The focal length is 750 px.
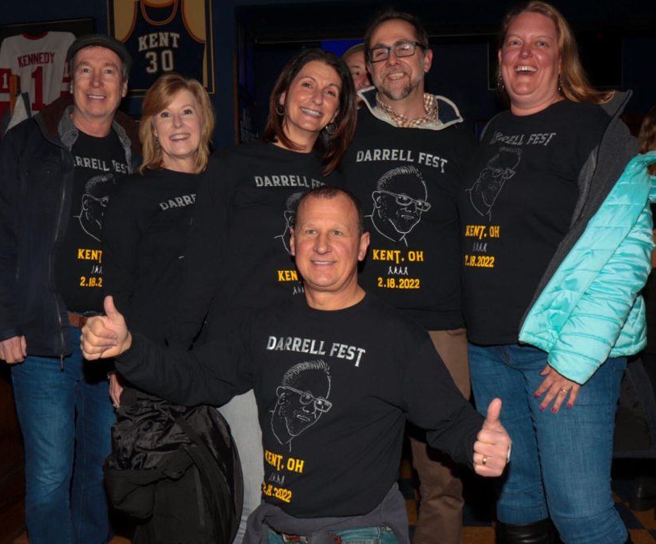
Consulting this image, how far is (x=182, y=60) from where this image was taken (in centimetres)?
614

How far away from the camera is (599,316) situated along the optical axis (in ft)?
6.67

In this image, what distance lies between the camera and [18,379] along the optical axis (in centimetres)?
264

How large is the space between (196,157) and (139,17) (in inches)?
155

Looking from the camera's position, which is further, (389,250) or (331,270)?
(389,250)

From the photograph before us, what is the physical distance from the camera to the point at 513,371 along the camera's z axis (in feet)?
7.51

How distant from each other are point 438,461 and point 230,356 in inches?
36.2

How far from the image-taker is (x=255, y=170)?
7.80 ft

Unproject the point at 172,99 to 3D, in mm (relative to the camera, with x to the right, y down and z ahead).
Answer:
(-556, -614, 2684)

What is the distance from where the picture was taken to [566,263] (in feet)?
6.83

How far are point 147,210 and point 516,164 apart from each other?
1214 millimetres

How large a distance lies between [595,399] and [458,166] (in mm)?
889

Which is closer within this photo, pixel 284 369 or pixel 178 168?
pixel 284 369

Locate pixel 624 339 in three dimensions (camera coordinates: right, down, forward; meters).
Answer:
(0.84, 0.19, 2.15)

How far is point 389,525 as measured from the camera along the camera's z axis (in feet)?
6.50

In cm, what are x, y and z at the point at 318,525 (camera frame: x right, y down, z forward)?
(-2, 66, 196)

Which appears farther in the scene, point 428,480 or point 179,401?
point 428,480

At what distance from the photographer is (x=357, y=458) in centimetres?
200

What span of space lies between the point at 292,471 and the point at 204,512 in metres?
0.33

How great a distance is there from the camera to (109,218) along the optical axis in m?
2.55

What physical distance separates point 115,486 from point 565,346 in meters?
1.31
